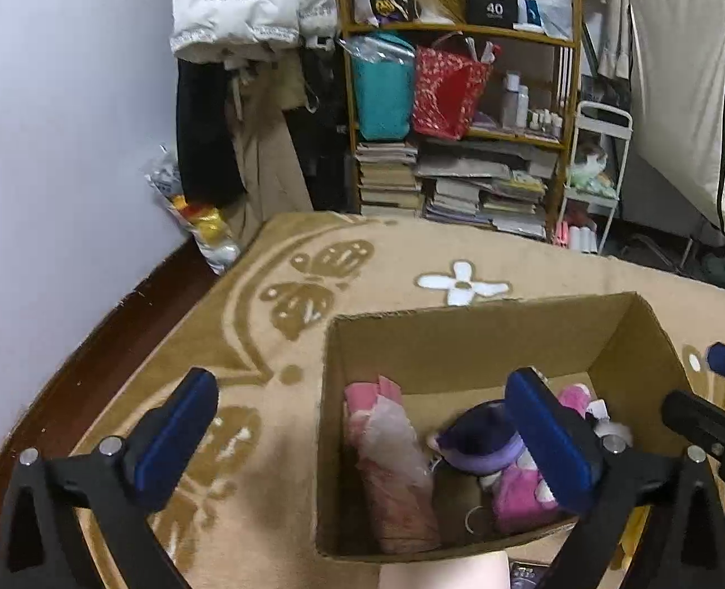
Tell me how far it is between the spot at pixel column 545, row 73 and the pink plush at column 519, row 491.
Straight line: 124.7 cm.

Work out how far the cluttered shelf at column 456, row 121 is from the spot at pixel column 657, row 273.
That's roughly 66.9 cm.

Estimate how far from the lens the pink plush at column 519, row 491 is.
About 18.1 cm from the camera.

